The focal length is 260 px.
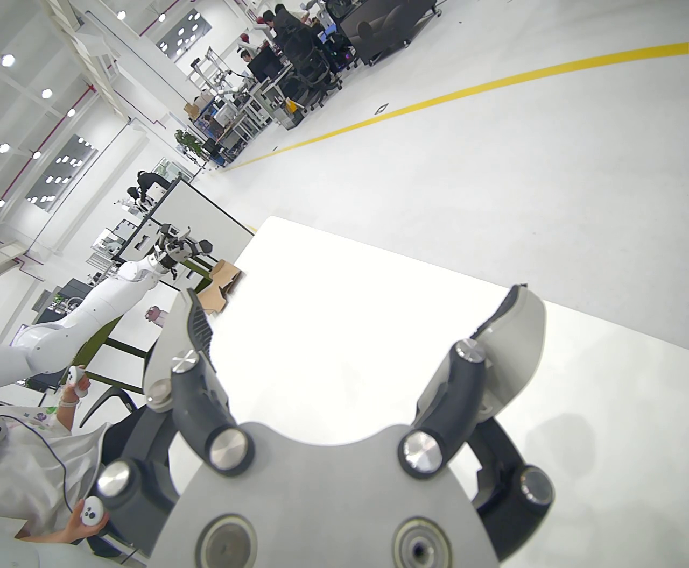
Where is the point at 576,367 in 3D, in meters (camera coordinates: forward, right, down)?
(0.189, 0.190, 0.079)

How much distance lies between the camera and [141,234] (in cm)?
141.1

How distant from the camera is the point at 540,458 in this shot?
0.175 m

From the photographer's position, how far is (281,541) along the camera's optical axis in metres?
0.043

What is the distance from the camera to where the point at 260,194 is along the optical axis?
3.090m

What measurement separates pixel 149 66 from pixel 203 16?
1888 millimetres

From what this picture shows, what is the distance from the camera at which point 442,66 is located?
2.058 meters

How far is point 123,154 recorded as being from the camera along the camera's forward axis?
15.556ft

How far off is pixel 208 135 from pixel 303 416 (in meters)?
5.130

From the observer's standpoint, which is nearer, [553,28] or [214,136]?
[553,28]

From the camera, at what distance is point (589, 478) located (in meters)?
0.151

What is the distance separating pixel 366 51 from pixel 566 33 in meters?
2.061

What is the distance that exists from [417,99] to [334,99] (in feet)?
5.917

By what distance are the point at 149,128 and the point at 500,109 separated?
6250 mm

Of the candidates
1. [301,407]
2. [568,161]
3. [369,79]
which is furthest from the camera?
[369,79]

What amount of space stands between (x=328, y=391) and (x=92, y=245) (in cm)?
573.2

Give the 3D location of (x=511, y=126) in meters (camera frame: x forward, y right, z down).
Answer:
(1.226, 0.866, -0.714)

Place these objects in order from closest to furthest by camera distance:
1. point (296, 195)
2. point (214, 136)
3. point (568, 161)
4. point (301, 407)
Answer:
point (301, 407) < point (568, 161) < point (296, 195) < point (214, 136)

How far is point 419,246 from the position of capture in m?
1.205

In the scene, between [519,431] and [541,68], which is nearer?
[519,431]

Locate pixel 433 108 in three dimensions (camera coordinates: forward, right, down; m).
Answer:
(1.783, 0.670, -1.145)

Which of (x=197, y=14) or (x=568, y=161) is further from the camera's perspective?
(x=197, y=14)

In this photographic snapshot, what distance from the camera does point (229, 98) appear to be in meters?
4.019
